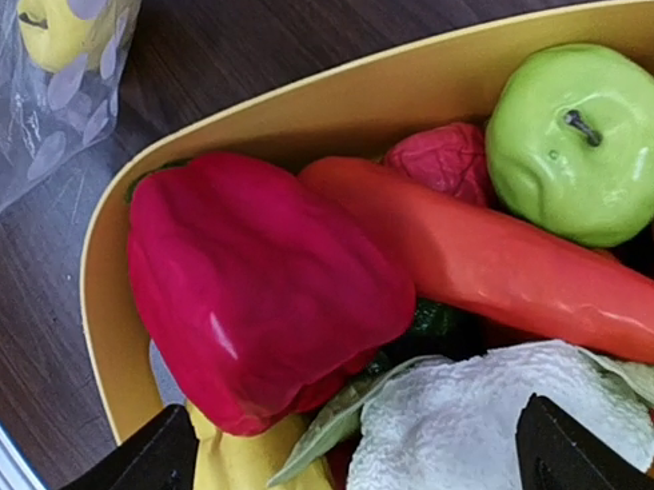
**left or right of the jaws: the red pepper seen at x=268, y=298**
Left

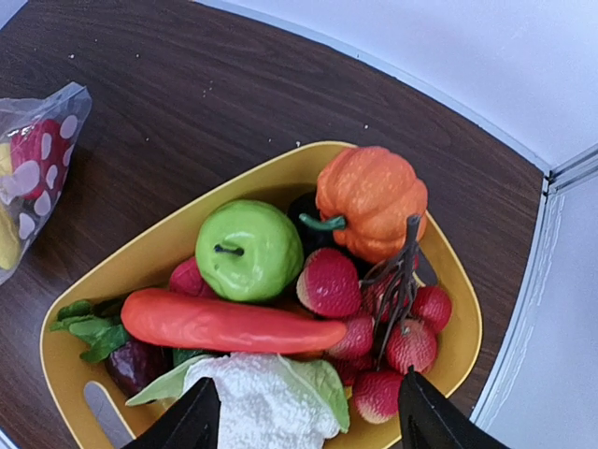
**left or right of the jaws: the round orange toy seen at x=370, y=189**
Right

